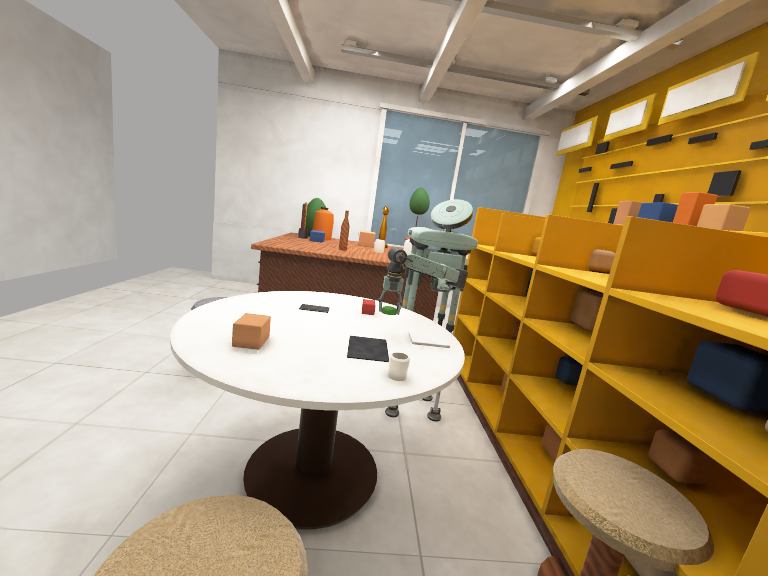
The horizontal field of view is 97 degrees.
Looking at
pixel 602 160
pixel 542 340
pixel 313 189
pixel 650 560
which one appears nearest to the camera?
pixel 650 560

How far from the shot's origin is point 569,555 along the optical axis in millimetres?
1393

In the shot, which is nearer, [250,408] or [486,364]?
[250,408]

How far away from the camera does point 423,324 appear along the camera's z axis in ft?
5.837

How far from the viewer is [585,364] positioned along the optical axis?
56.49 inches

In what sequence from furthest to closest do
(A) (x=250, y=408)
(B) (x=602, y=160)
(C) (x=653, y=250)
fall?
(B) (x=602, y=160) → (A) (x=250, y=408) → (C) (x=653, y=250)

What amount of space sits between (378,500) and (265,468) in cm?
57.1

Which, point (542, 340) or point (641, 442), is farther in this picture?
point (542, 340)

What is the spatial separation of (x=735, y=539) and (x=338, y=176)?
488.6 cm

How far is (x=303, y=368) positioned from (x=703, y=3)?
3390 millimetres

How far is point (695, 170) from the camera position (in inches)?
111.87

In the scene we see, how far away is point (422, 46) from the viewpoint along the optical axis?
3660 millimetres

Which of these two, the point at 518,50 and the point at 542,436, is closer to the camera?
the point at 542,436

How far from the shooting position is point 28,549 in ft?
3.957

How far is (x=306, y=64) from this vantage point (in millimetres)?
4062

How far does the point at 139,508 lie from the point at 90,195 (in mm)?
5175

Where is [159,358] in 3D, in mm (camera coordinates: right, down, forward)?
(-1735, 545, 2626)

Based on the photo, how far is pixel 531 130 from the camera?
4.875m

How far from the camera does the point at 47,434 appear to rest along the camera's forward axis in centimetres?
173.1

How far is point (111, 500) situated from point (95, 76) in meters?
5.739

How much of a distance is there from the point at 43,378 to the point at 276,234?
3.244 m

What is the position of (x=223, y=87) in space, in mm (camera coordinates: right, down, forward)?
(-2177, -2719, 4608)

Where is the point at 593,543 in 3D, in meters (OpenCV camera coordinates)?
(0.761, 0.929, 1.235)
